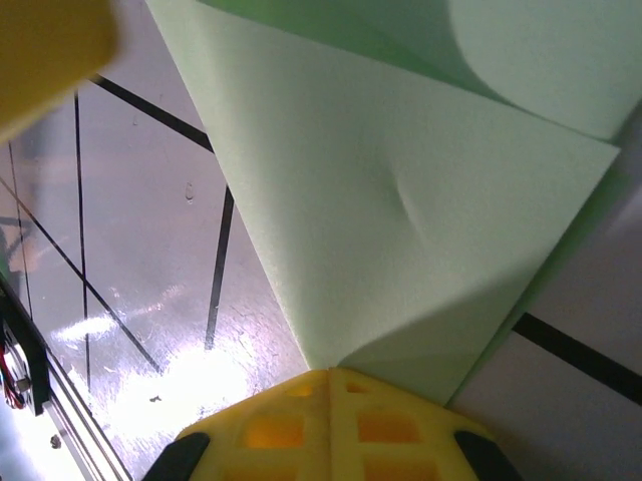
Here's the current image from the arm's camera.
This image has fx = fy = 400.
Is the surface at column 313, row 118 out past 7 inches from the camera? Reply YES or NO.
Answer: NO
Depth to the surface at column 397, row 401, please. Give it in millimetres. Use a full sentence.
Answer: Along the camera's viewing axis, the surface at column 397, row 401 is 74 millimetres out.
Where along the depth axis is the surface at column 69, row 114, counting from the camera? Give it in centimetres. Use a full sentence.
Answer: The surface at column 69, row 114 appears at a camera distance of 16.4 centimetres.
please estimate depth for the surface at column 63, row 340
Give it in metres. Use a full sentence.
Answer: Along the camera's viewing axis, the surface at column 63, row 340 is 0.247 metres out.
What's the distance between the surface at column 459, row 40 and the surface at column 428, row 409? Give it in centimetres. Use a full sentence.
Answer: The vector from the surface at column 459, row 40 to the surface at column 428, row 409 has a length of 6.2 centimetres.
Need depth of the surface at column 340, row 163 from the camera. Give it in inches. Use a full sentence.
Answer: Looking through the camera, the surface at column 340, row 163 is about 3.0 inches away.
